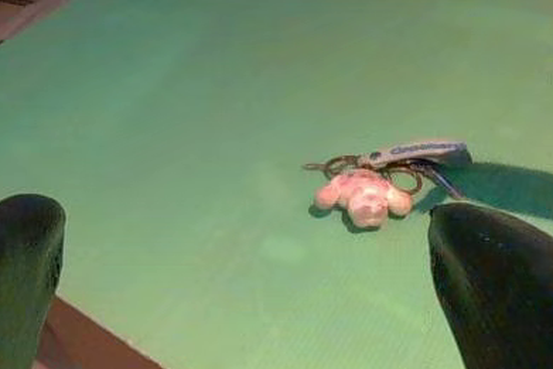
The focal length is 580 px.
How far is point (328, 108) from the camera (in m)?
0.41
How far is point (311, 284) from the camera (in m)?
0.31
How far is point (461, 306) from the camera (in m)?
0.09
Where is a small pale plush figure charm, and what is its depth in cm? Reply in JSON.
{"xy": [362, 192], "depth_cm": 33.3}
